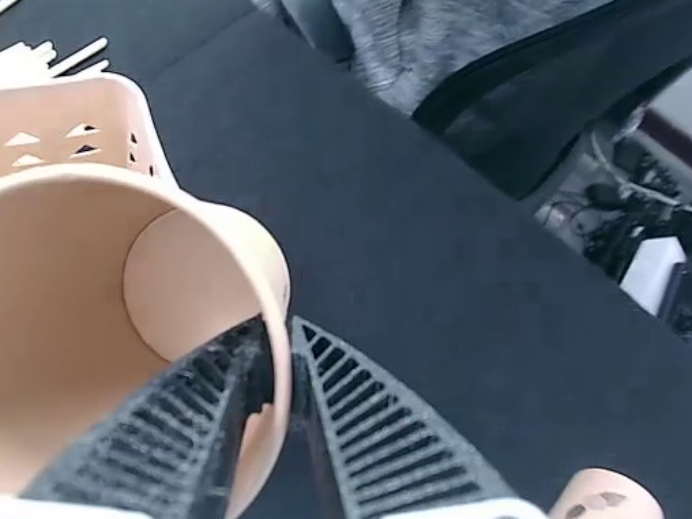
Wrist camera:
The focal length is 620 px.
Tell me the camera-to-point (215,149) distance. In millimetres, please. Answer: 437 millimeters
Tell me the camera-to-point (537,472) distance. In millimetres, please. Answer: 413 millimeters
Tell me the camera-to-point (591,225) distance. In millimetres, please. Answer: 1321 millimeters
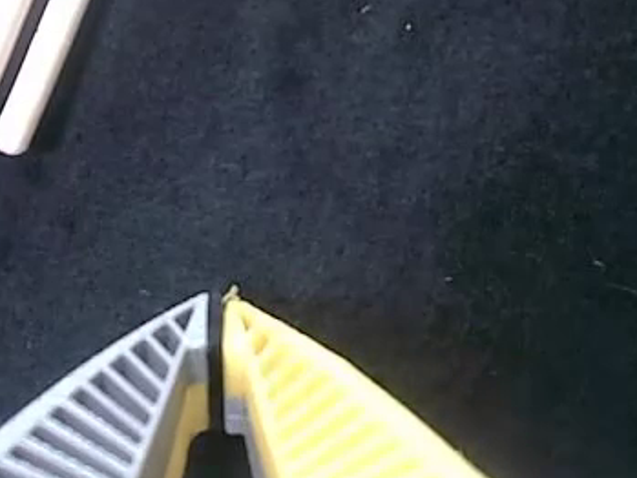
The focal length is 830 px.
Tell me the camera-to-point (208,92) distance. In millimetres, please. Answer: 150 millimeters
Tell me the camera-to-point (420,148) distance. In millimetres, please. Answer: 147 millimeters
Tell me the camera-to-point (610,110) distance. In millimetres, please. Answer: 146 millimeters
